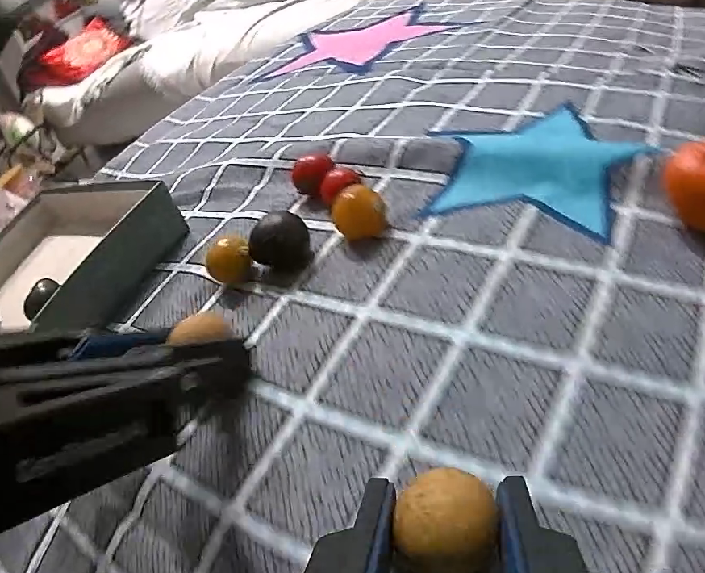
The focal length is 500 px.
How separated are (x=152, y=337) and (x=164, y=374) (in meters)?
0.075

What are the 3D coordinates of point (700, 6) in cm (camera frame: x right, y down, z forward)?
(53.5, -50.9, 58.2)

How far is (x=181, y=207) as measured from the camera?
0.306m

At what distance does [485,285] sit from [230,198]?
6.83 inches

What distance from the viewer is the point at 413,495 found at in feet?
0.333

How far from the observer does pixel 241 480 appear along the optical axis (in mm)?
147

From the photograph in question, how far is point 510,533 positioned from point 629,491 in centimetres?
4.6

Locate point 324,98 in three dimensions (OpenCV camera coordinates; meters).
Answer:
(-0.026, -0.146, 0.366)

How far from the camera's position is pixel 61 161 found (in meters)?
2.586

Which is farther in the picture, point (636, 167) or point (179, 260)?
point (179, 260)

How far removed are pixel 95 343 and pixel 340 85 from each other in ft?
0.956

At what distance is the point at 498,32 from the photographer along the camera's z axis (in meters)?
0.393

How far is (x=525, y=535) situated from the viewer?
82 millimetres

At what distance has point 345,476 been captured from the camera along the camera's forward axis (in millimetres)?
137

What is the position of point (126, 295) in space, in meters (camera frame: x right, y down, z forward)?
(-0.122, 0.001, 0.249)

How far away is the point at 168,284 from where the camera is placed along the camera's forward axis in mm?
240

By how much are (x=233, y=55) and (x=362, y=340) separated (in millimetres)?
1361

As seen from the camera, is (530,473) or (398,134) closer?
(530,473)

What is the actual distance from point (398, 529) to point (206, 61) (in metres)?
1.552

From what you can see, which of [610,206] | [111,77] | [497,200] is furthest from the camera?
[111,77]

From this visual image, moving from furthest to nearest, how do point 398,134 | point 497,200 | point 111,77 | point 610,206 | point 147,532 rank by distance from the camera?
point 111,77
point 398,134
point 497,200
point 610,206
point 147,532

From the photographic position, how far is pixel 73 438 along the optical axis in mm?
79

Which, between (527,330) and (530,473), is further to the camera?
(527,330)
